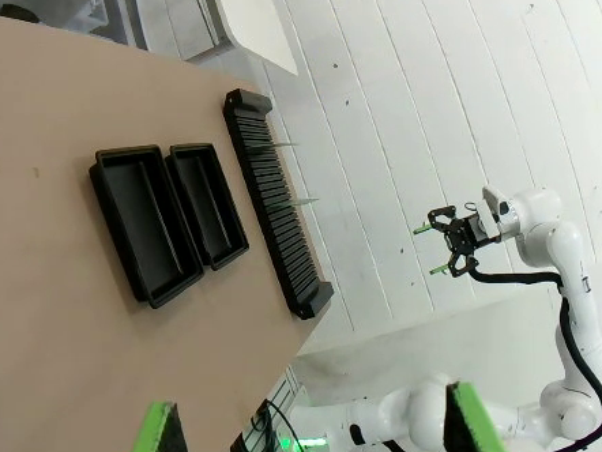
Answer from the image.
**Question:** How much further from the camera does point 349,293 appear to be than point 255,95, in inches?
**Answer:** ~46.2 inches

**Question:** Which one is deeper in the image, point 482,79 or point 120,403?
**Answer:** point 482,79

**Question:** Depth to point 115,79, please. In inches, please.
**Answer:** ~25.0 inches

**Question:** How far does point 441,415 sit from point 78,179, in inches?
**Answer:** ~34.9 inches

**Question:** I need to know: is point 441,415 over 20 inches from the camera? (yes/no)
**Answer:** yes

